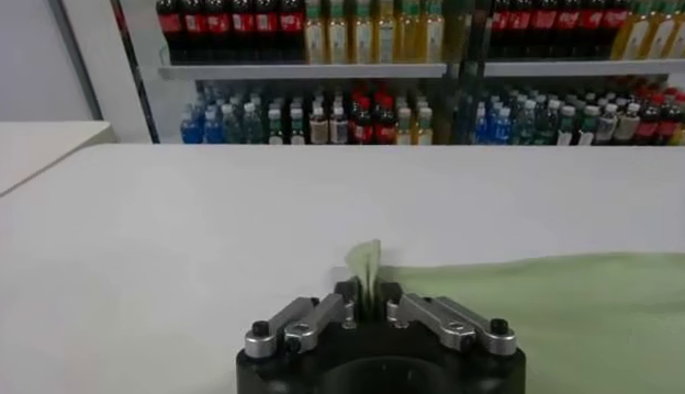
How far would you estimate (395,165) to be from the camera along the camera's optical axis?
14.43 inches

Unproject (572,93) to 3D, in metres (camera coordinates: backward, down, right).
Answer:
(-1.312, -0.382, 0.853)

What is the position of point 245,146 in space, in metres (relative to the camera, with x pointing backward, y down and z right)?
(-0.410, -0.057, -0.110)

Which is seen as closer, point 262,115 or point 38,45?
point 262,115

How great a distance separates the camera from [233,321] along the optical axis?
0.202 m

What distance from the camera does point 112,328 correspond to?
7.80 inches

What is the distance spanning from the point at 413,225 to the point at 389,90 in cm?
110.1

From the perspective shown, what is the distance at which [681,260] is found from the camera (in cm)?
23.8

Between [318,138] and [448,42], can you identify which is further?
[318,138]

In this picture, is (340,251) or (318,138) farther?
(318,138)

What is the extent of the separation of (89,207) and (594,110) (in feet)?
4.610

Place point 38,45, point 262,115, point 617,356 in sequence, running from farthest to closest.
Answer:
point 38,45 > point 262,115 > point 617,356

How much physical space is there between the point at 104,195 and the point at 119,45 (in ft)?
5.950

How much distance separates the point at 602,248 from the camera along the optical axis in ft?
0.820

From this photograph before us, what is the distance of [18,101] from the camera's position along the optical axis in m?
1.766

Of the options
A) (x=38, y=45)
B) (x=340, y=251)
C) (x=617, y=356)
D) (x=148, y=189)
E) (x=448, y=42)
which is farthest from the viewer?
(x=38, y=45)

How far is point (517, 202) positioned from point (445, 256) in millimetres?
104

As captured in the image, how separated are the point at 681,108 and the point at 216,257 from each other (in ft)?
5.081

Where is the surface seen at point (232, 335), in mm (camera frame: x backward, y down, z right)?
(-193, 74, -59)

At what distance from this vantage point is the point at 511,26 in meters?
1.080

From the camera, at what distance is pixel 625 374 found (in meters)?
0.170

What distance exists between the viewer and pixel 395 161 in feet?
1.219

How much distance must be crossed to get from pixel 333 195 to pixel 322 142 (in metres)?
0.939
